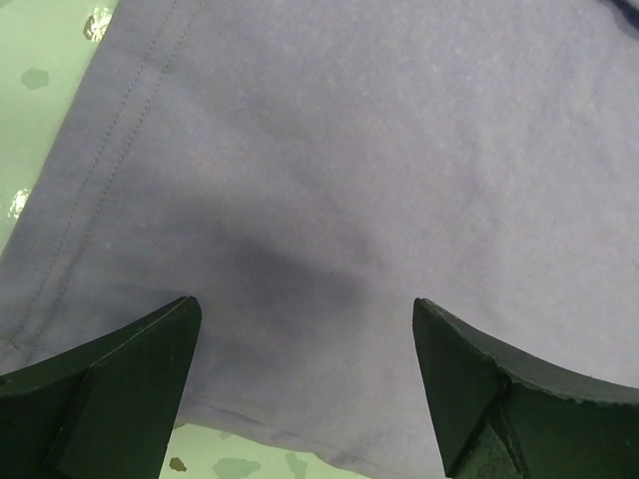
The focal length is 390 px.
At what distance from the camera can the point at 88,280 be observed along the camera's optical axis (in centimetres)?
13.6

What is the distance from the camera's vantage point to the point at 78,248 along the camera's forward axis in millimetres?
133

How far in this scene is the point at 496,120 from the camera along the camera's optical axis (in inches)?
7.07

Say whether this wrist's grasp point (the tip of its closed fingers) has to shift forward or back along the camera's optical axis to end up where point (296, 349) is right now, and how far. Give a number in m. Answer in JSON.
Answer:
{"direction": "forward", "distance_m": 0.021}

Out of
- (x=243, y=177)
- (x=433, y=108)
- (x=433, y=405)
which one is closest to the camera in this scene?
(x=433, y=405)

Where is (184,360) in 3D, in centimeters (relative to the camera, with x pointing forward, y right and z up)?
(13.2, -4.8, -4.0)

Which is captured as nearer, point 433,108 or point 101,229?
point 101,229

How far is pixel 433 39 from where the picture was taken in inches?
6.36

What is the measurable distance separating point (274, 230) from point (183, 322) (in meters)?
0.049

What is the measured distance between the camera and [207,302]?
0.152 meters

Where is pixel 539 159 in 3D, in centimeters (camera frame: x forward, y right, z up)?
(19.3, 10.7, 4.2)

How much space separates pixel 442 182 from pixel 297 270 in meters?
0.077

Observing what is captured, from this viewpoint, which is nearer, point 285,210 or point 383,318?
point 285,210

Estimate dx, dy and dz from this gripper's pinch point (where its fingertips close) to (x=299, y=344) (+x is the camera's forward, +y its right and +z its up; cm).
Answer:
(2.1, -0.4, -2.0)

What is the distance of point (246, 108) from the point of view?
0.142 m

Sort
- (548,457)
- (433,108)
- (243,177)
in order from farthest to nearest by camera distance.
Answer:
(433,108), (243,177), (548,457)

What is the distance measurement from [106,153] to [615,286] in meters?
0.274

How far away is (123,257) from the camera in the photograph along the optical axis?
0.139 metres

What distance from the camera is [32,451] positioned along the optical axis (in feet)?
0.208

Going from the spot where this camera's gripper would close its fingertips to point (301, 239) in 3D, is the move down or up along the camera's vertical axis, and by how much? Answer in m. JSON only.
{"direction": "up", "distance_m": 0.026}

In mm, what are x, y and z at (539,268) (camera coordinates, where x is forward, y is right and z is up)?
(208, 115, -14)

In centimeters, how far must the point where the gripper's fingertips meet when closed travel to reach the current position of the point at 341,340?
3.8

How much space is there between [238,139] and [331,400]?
0.123 meters

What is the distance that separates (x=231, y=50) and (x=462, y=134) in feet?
0.343

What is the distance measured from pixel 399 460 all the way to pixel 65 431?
6.98 inches

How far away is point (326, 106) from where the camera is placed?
152mm

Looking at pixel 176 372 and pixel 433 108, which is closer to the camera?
pixel 176 372
